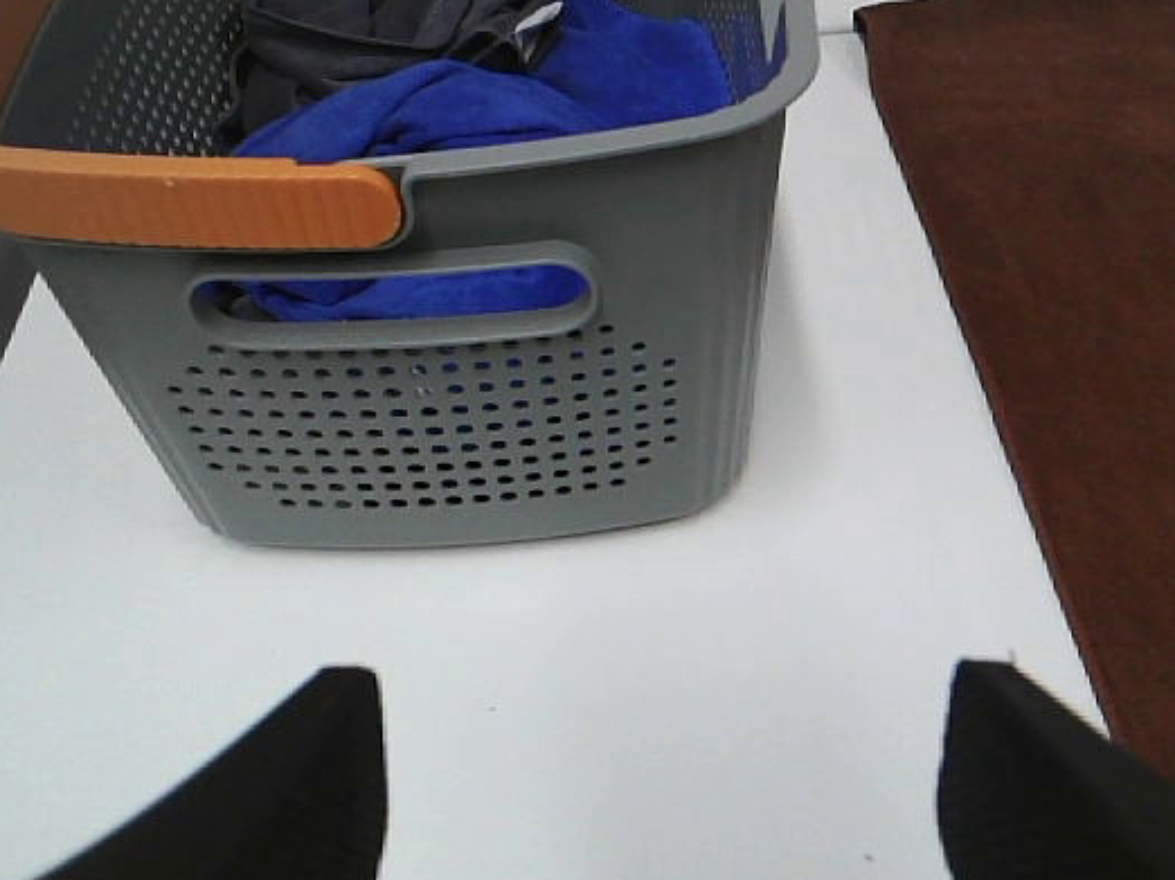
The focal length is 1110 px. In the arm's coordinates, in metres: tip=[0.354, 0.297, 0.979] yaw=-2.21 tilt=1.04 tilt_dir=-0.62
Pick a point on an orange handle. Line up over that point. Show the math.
Orange handle: at (158, 185)
Going straight down, the gripper lands: below the image
Offset right in the image ≈ -0.130 m
Offset up in the image ≈ 0.184 m
Image right, in the arm's axes = (cos(yaw), sin(yaw)) = (cos(-2.21), sin(-2.21)) = (-0.597, -0.803)
Image up, in the arm's axes = (-sin(yaw), cos(yaw)) = (0.803, -0.597)
Move = offset right · image right + offset up · image up = -0.130 · (-0.597, -0.803) + 0.184 · (0.803, -0.597) = (0.225, -0.005) m
Goal = tip + move = (0.354, 0.297) + (0.225, -0.005) = (0.579, 0.292) m
Length of the move = √(0.225² + (-0.005)²) = 0.225 m
Lined up to begin with (within 0.02 m)? 0.225 ≥ 0.02, so no
